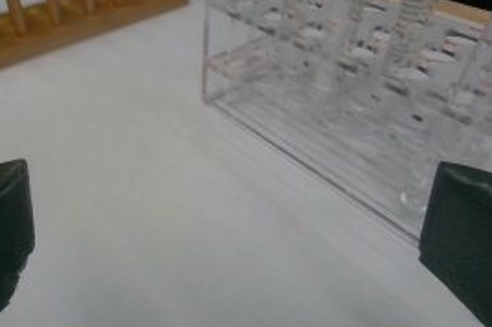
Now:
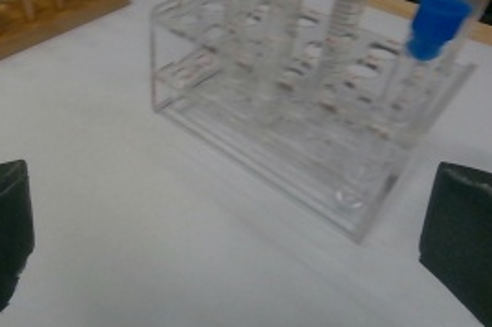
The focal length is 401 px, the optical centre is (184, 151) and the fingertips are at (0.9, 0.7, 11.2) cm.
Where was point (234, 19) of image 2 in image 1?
[294, 4]
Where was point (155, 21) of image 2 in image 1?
[210, 4]
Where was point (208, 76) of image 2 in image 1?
[263, 71]
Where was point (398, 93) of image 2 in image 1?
[480, 78]
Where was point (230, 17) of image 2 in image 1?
[290, 2]
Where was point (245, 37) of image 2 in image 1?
[305, 21]
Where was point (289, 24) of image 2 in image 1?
[354, 10]
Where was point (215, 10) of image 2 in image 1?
out of view
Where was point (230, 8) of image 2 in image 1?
out of view
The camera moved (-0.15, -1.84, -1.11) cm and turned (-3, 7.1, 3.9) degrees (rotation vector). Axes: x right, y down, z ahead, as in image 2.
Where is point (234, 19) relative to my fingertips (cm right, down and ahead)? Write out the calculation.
In image 1: (294, 4)
Lens distortion: small
Without the rotation = (294, 4) rotated by (3, -7.1, -3.9) degrees = (233, -22)
Parallax in y = -22 - 19 = -41 px
Pixels from centre = -22 - 151 = -173 px
Depth = (focal length × move down - pixels from centre × move ahead) / parallax = (401 × (-1.84) - (-173) × (-1.11)) / (-41) = (-737.84 - 192.03) / (-41) = -929.87 / (-41) = 22.7 cm
Right of the camera = (x - centre x) × depth / focal length = (234 - 184) × 22.7 / 401 = 2.8 cm
Down from the camera = (y - centre y) × depth / focal length = (19 - 151) × 22.7 / 401 = -7.5 cm
Offset = (right, down, depth) - fingertips = (2.8, -7.5, 22.7) - (0.9, 0.7, 11.2) = (1.9, -8.2, 11.5) cm
Would the fingertips close on that exact spot? no
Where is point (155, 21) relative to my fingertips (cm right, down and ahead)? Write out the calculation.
In image 1: (210, 4)
Lens distortion: small
Without the rotation = (210, 4) rotated by (3, -7.1, -3.9) degrees = (149, -20)
Parallax in y = -20 - 21 = -41 px
Pixels from centre = -20 - 151 = -171 px
Depth = (focal length × move down - pixels from centre × move ahead) / parallax = (401 × (-1.84) - (-171) × (-1.11)) / (-41) = (-737.84 - 189.81) / (-41) = -927.65 / (-41) = 22.6 cm
Right of the camera = (x - centre x) × depth / focal length = (155 - 184) × 22.6 / 401 = -1.6 cm
Down from the camera = (y - centre y) × depth / focal length = (21 - 151) × 22.6 / 401 = -7.3 cm
Offset = (right, down, depth) - fingertips = (-1.6, -7.3, 22.6) - (0.9, 0.7, 11.2) = (-2.5, -8.0, 11.4) cm
Would the fingertips close on that exact spot? no
